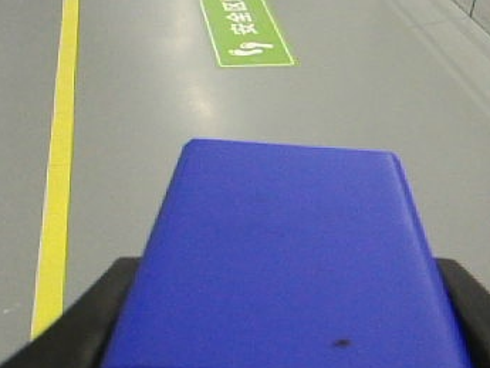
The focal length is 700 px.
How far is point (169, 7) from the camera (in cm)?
268.9
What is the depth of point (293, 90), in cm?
222.0
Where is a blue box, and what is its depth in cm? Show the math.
Position in the image: (284, 360)
Opposite edges: (120, 318), (453, 318)
Span in pixels = 453 − 120 = 333 px
True span ≈ 4.5 cm
Depth = focal length × true span / span in pixels = 700 × 4.5 / 333 = 9.5 cm
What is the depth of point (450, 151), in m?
1.996
